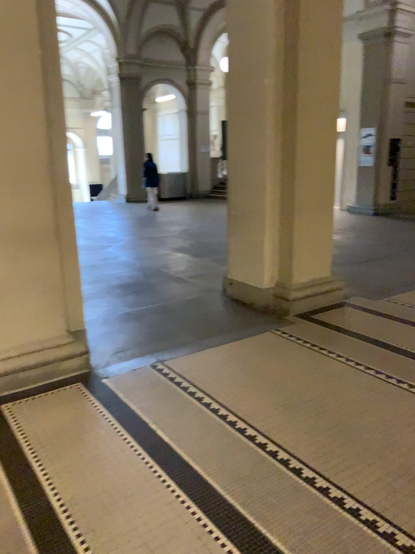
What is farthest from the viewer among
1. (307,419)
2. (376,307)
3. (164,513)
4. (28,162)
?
(376,307)

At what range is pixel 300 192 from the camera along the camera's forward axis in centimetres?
421

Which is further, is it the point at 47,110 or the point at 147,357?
the point at 147,357

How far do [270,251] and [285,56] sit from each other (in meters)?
1.69

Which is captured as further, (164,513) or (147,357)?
(147,357)

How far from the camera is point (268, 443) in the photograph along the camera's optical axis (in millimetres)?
2318

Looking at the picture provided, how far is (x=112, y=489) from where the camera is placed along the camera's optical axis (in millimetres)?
2010

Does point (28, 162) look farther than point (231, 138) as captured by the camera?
No

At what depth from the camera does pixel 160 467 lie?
2.14 meters

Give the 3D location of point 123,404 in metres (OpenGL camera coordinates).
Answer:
(-0.50, -0.75, -2.71)

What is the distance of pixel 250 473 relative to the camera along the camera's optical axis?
82.4 inches

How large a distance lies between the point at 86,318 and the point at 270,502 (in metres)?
2.79

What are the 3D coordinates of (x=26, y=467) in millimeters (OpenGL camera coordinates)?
(-852, -896, -2168)

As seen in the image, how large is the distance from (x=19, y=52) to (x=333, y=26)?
266 cm

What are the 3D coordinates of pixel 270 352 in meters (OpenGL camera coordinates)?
(0.46, -0.57, -3.44)

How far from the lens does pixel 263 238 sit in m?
4.38

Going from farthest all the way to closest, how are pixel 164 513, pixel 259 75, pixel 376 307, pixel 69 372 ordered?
pixel 376 307, pixel 259 75, pixel 69 372, pixel 164 513

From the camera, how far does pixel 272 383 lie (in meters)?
2.94

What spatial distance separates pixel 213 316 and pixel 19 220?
6.62 ft

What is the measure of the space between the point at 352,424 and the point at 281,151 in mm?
2541

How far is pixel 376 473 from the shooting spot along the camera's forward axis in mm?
2086

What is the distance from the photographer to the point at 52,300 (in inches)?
120

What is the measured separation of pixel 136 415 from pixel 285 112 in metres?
2.86
